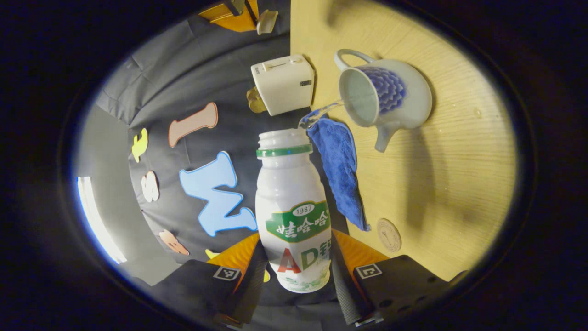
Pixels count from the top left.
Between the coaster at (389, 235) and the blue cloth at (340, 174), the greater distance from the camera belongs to the blue cloth.
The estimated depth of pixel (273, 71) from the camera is 12.6 in.
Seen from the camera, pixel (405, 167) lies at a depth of 7.2 in.
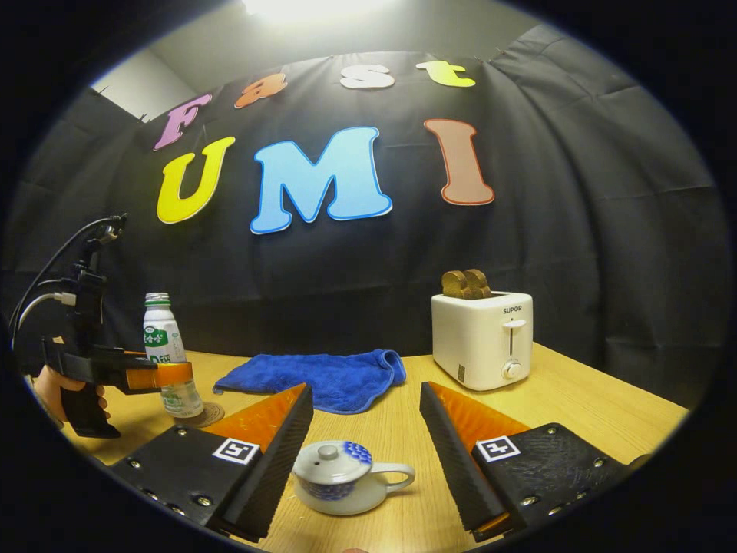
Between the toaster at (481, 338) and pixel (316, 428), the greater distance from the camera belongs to the toaster at (481, 338).
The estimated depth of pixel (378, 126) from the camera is 22.4 in.
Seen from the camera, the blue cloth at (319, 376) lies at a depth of 15.5 in.
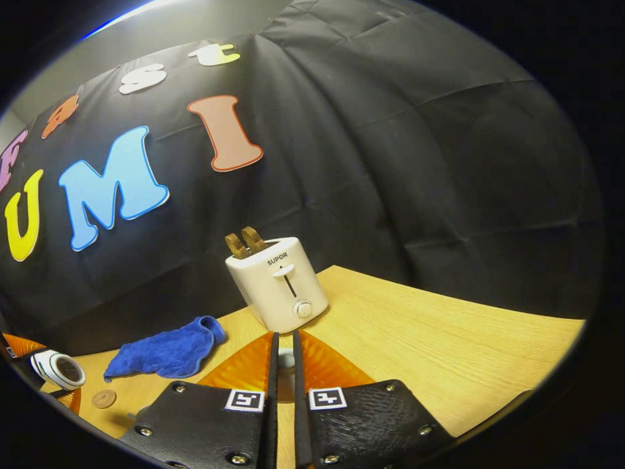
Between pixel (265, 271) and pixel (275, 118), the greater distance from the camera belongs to pixel (275, 118).
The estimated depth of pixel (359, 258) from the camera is 23.8 in.
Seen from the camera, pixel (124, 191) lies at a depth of 14.9 in.
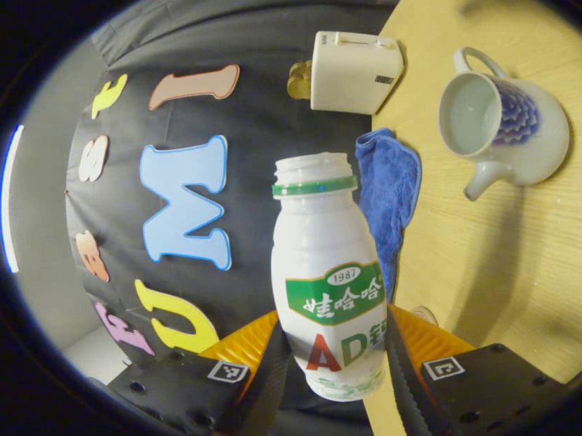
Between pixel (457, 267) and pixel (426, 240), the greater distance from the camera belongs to pixel (426, 240).
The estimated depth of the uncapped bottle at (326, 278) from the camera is 3.2 in.
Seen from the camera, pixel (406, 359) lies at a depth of 2.6 in.
